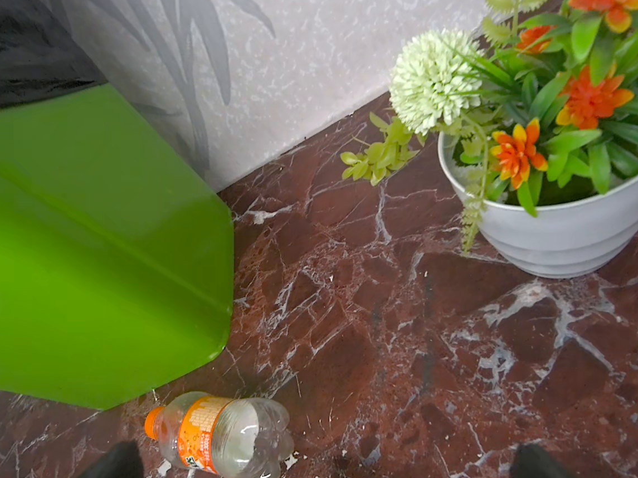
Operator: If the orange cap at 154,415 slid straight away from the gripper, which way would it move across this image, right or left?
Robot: left
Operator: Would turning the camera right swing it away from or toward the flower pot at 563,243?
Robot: toward
